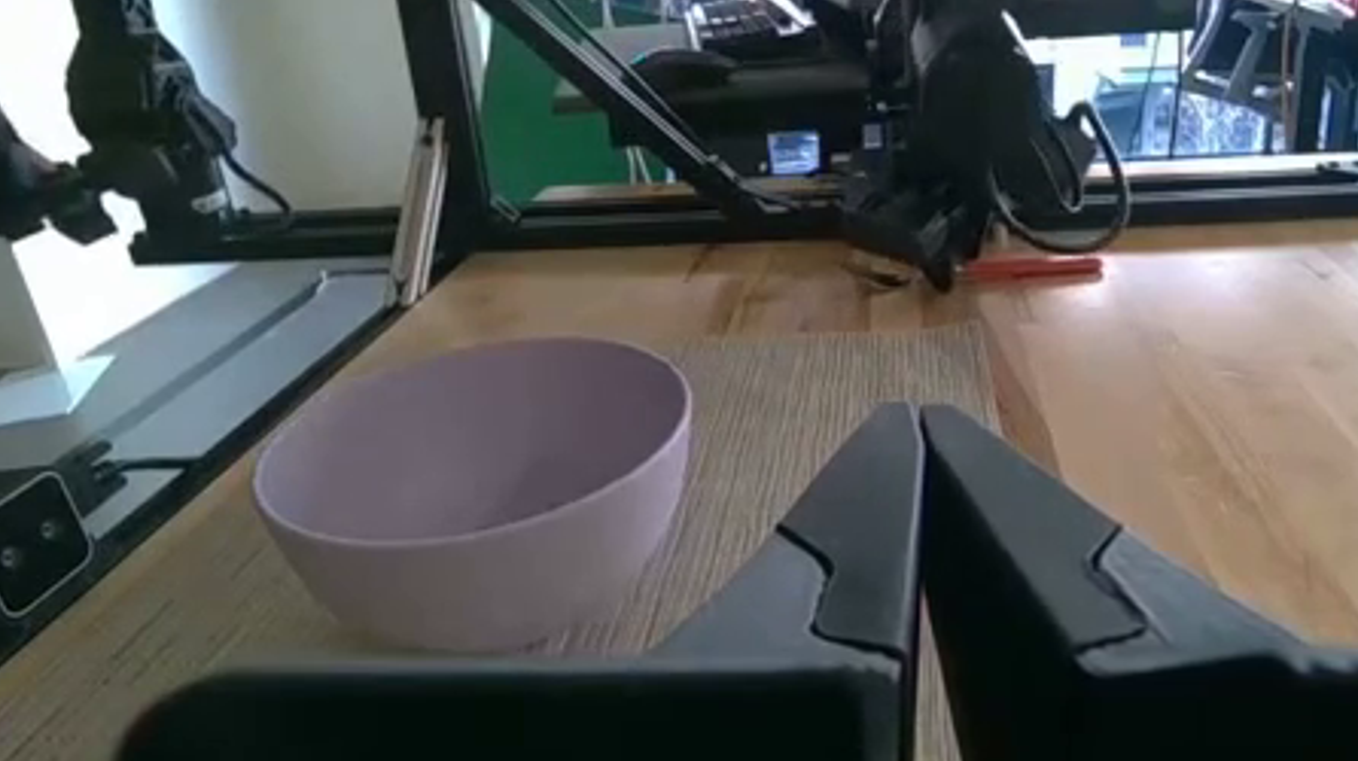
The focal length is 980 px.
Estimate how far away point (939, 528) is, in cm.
8.6
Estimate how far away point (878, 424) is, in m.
0.098
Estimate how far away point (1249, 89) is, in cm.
298.6
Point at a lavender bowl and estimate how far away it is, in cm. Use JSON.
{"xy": [467, 482], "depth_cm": 41.7}
